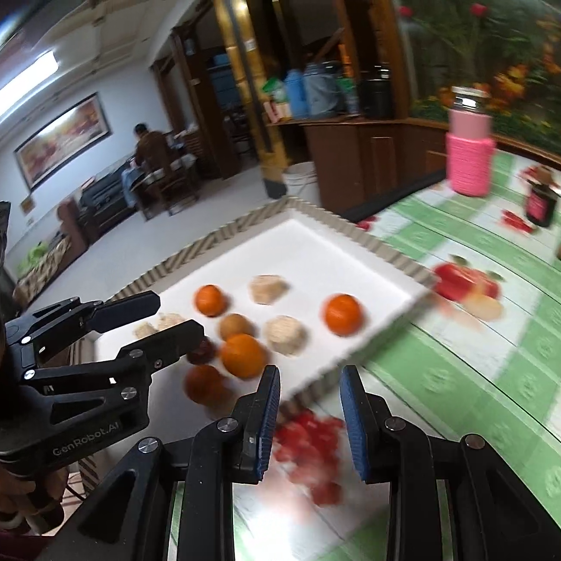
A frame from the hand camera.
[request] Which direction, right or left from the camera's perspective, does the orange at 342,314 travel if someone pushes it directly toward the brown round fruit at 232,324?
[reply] Left.
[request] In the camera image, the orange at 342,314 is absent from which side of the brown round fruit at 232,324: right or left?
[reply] Left.
